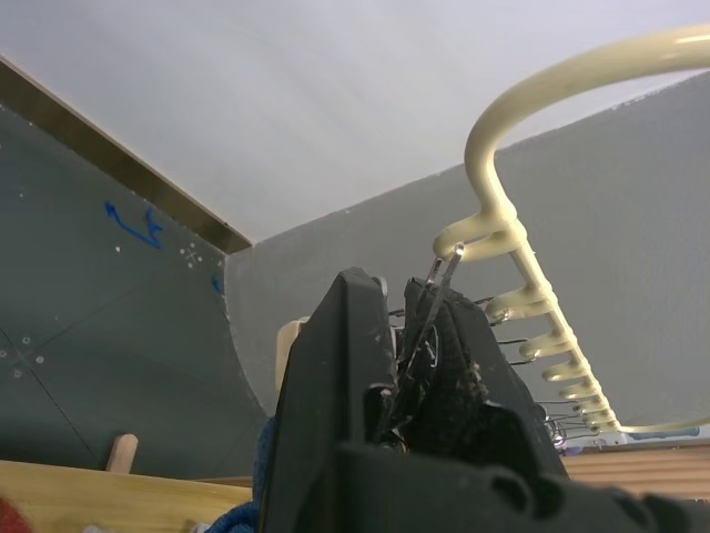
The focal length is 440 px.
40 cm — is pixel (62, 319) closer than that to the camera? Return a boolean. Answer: false
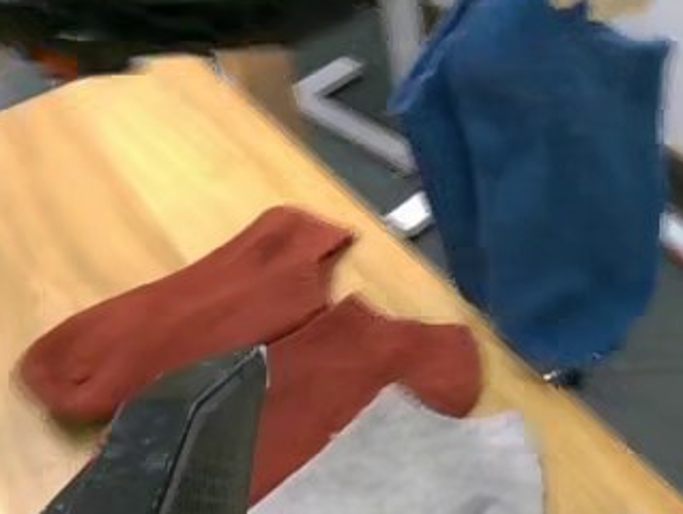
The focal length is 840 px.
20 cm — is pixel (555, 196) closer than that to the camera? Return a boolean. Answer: false
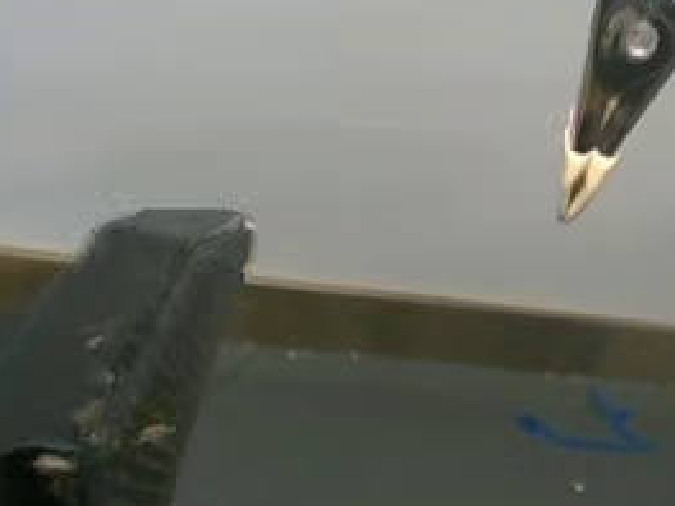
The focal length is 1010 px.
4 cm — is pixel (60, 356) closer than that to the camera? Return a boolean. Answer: false
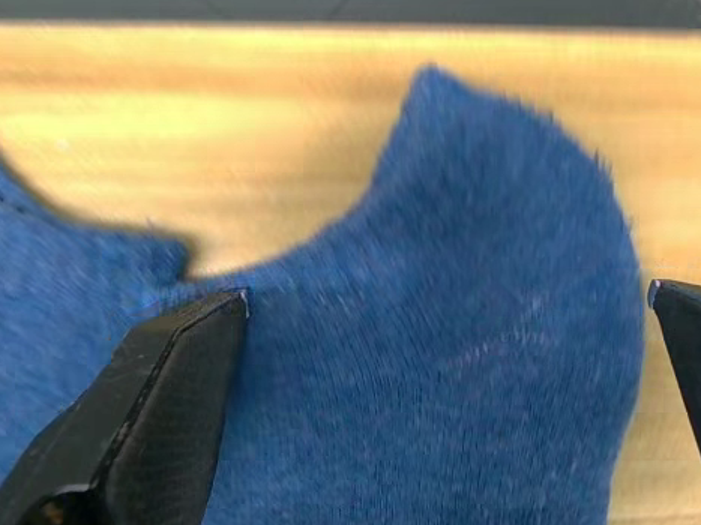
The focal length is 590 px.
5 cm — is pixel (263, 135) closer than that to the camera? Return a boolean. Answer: false
